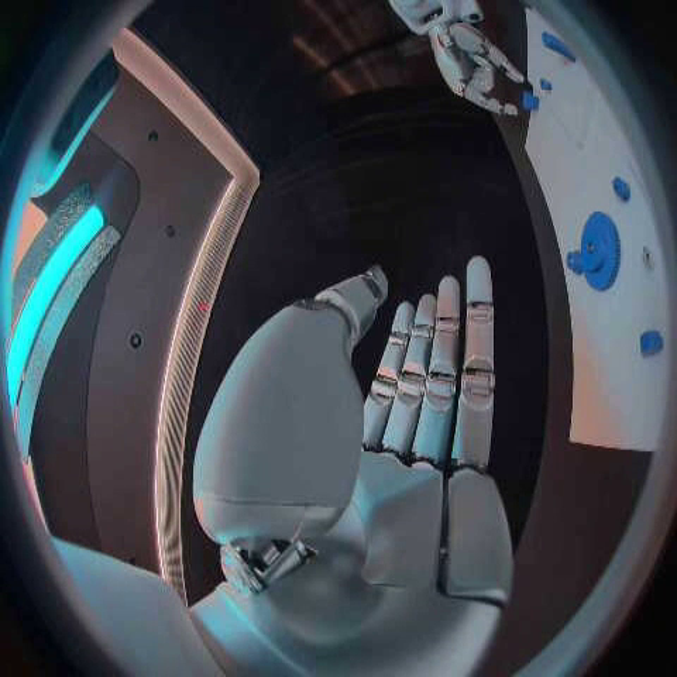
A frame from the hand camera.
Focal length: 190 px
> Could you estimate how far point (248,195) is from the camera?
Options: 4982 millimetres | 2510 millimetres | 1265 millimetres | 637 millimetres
1265 millimetres
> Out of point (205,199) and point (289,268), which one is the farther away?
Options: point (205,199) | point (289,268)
point (205,199)
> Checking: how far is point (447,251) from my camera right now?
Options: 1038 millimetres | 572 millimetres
572 millimetres
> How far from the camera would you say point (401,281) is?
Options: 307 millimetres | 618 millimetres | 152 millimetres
618 millimetres
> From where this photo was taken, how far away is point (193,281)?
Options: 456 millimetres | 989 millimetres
989 millimetres
